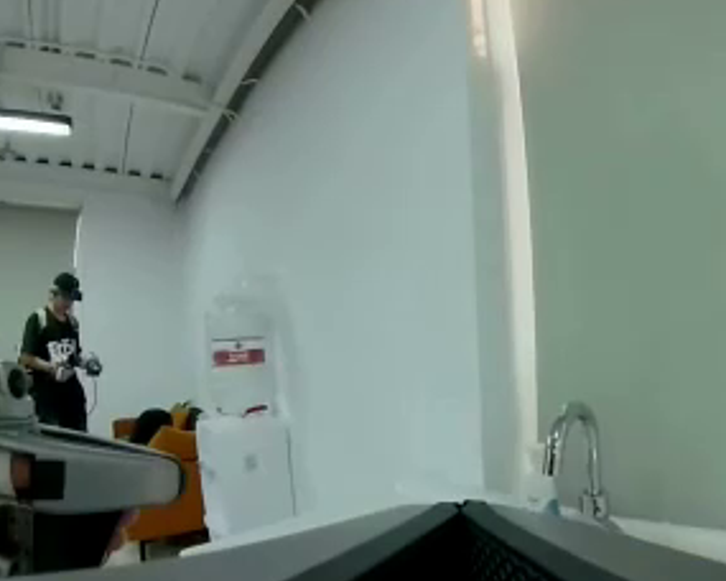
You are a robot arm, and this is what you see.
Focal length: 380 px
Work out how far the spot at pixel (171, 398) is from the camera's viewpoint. around 3.79 meters
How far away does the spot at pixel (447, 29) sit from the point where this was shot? around 0.90 meters
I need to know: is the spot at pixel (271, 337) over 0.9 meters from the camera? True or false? true
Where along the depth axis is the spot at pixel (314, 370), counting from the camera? around 1.30 meters
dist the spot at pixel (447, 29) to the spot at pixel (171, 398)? around 3.99 meters
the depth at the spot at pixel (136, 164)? around 3.85 meters
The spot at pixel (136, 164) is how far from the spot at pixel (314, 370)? around 3.71 meters
